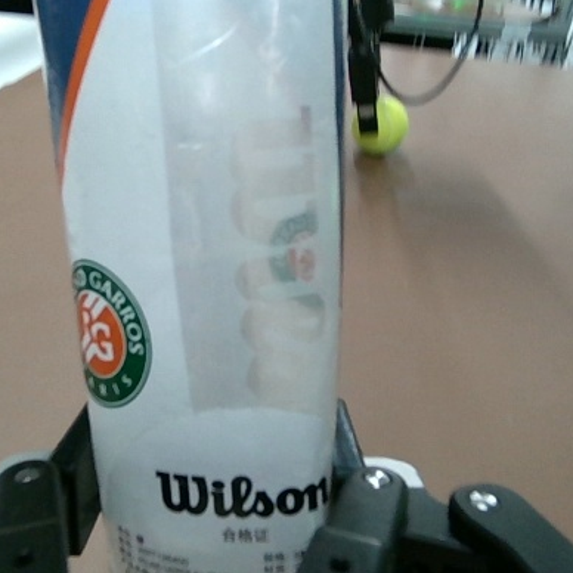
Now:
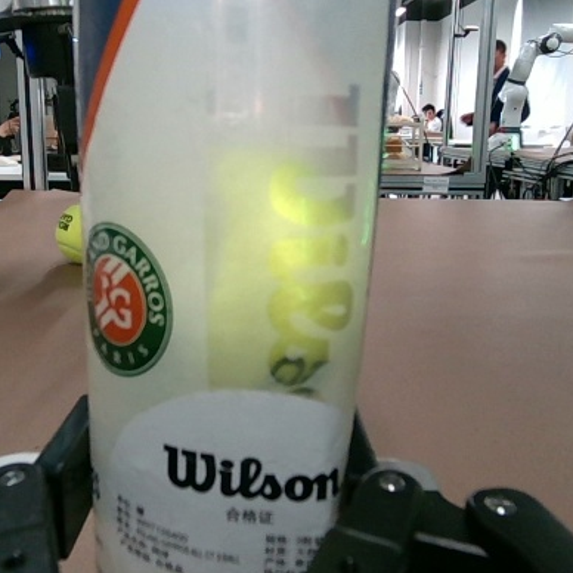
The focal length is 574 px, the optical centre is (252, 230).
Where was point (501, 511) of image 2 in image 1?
on the gripper
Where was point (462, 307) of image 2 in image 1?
[530, 206]
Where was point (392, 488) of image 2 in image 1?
on the gripper
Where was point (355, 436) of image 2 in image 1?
on the gripper
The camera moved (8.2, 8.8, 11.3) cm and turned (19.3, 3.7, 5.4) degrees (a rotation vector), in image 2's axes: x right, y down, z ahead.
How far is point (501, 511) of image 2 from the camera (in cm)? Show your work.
Same point in image 1: it moves with the camera, so can't triangulate
Estimated depth ~ 10.4 cm
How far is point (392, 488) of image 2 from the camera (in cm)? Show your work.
Same point in image 1: it moves with the camera, so can't triangulate
Estimated depth ~ 11.2 cm
